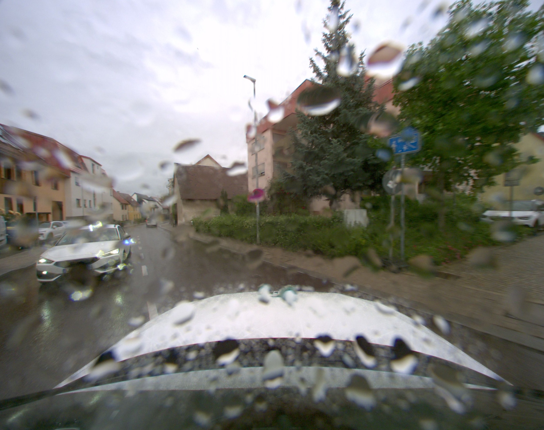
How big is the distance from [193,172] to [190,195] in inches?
195

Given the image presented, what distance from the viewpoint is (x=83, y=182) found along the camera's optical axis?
29078 mm

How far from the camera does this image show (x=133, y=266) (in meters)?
6.59

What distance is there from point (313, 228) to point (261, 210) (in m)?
12.1

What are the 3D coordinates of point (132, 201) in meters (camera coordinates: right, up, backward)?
(-46.12, 4.01, -65.43)

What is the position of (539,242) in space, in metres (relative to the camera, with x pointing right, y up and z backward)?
(9.39, -1.02, -7.25)

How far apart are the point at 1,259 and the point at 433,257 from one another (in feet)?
55.6

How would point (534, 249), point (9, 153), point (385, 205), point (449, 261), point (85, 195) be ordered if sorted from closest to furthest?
point (449, 261) → point (534, 249) → point (385, 205) → point (9, 153) → point (85, 195)

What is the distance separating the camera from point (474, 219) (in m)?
10.5

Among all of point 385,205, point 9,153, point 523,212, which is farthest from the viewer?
point 9,153

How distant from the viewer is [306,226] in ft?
25.2

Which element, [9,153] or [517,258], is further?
[9,153]

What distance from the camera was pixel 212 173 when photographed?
105 feet

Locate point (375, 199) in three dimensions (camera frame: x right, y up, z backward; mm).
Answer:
(6515, 944, -13353)

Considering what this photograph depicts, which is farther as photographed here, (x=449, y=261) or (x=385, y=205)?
(x=385, y=205)

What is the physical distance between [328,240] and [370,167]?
11.2 ft

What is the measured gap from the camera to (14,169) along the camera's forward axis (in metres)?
16.1

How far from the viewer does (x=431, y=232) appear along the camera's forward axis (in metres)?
7.09

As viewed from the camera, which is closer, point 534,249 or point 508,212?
point 534,249

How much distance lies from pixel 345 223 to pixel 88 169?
40.4 m

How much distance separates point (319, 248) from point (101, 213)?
44.0m

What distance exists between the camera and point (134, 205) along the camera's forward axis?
212 feet

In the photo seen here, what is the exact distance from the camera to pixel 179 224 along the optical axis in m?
29.0
